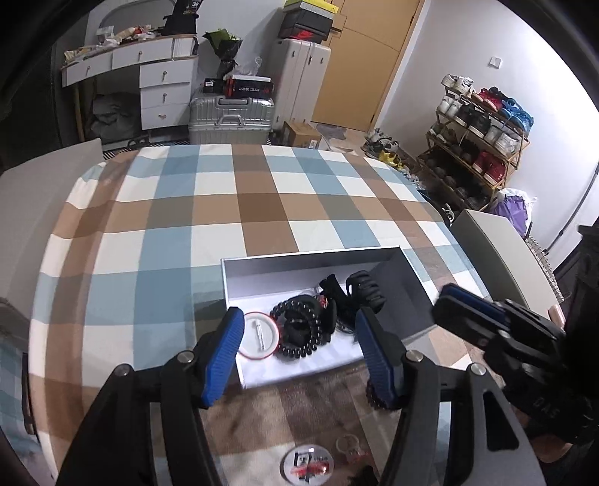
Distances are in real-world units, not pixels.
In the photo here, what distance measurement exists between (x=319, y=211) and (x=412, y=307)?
0.639 feet

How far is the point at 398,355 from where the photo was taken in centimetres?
7.6

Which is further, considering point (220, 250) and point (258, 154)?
point (258, 154)

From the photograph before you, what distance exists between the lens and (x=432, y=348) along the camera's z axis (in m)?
0.233

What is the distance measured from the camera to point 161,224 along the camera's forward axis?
9.98 inches

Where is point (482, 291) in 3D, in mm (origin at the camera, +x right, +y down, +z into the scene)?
(342, 67, 329)

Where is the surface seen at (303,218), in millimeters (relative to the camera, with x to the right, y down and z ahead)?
(5, -53, 323)

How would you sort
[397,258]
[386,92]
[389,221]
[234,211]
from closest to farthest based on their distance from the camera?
1. [397,258]
2. [234,211]
3. [389,221]
4. [386,92]

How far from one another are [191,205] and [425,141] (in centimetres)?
203.6

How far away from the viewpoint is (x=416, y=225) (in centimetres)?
39.2

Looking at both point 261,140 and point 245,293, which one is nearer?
point 245,293

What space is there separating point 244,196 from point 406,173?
1.448m

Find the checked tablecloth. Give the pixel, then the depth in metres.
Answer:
[240, 209], 0.304 metres

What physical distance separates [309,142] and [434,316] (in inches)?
53.80

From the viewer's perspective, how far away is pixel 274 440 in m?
0.144

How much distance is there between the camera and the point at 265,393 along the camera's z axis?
170 millimetres

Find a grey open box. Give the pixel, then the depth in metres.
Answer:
(311, 262), 0.206 metres

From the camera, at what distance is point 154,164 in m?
0.330

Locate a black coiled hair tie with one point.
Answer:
[300,329]

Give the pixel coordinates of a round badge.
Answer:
[260,335]

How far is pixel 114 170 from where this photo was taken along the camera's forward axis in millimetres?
288
